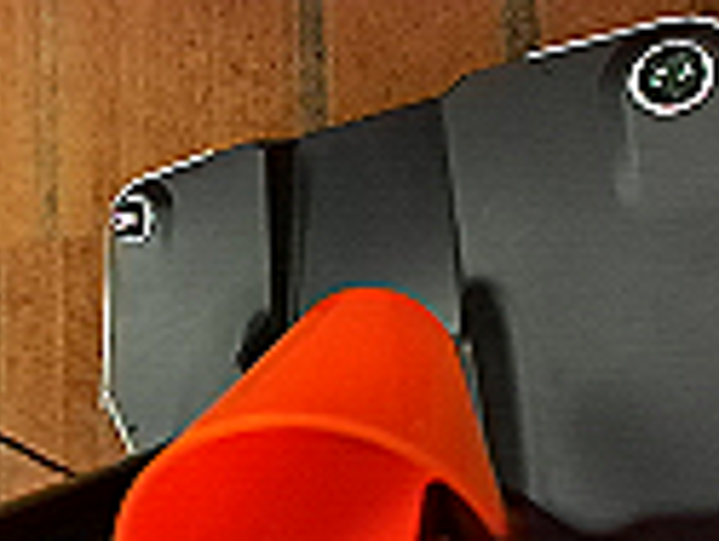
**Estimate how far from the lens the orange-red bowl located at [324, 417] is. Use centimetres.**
9.0 cm.

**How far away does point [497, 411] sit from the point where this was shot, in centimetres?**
42.9 cm.

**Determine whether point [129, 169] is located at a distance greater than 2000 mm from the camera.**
No.

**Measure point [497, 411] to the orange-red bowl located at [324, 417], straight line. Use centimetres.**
37.2 cm.

